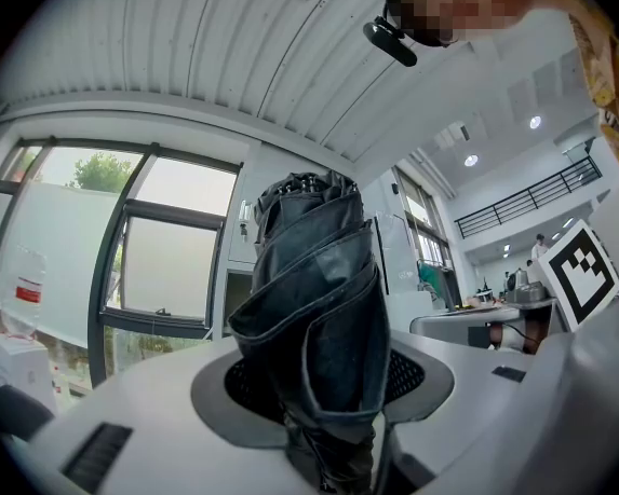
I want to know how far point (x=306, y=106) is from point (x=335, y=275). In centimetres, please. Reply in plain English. About 183.5 centimeters apart.
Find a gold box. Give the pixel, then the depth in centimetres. I can't see the gold box here.
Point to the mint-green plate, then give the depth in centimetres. This photo doesn't show any mint-green plate.
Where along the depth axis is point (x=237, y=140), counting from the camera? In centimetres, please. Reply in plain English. Point (x=237, y=140) sits about 129.4 centimeters away.
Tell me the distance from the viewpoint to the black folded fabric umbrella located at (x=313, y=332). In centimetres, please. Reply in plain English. Depth: 7.2 centimeters.
